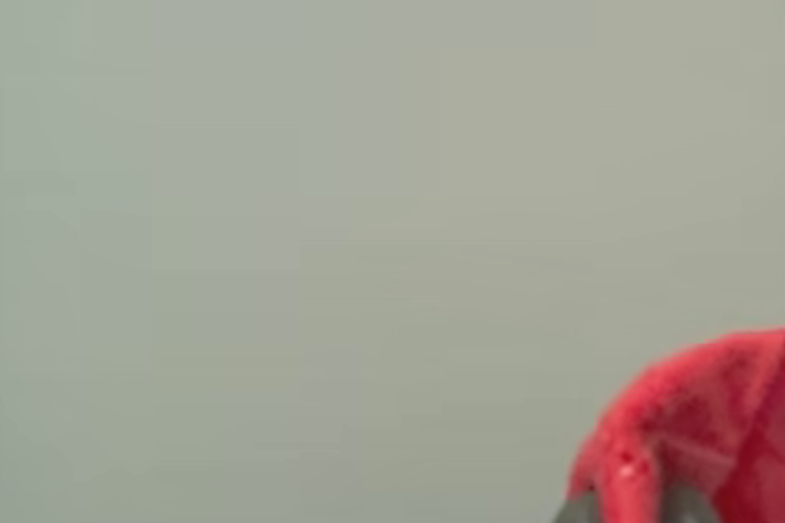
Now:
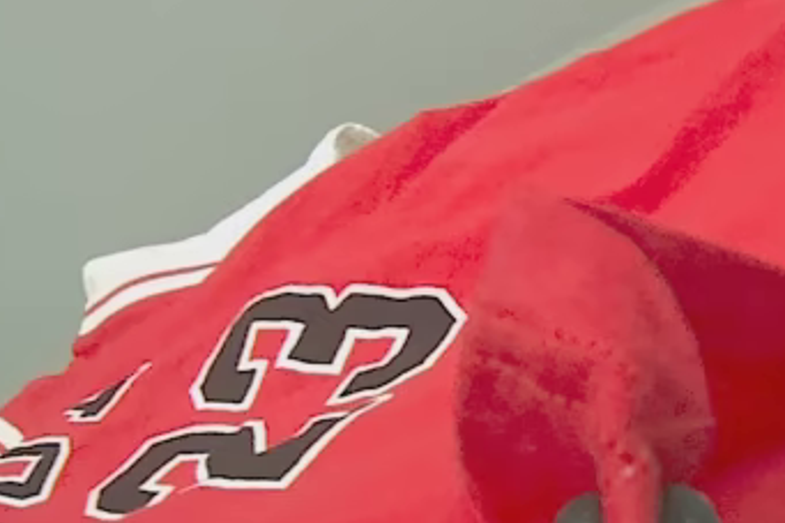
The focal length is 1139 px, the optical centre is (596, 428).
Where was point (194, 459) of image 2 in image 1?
out of view
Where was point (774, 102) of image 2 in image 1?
out of view
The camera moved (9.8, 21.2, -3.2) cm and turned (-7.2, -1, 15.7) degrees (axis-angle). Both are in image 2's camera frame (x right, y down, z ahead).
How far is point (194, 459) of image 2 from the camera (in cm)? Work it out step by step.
Match in image 1: out of view, so can't triangulate
Depth by eye ~ 27.9 cm
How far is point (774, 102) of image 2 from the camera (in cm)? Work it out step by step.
Match in image 1: out of view, so can't triangulate
Depth by eye ~ 26.5 cm
